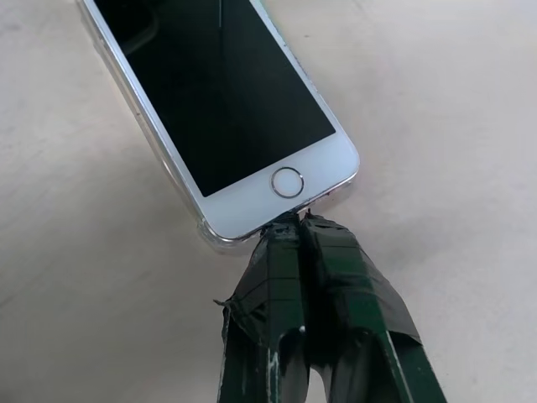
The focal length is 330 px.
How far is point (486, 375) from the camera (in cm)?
11.0
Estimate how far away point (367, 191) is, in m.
0.118
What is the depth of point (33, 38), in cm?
11.1
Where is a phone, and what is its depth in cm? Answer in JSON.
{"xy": [258, 155], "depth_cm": 10.4}
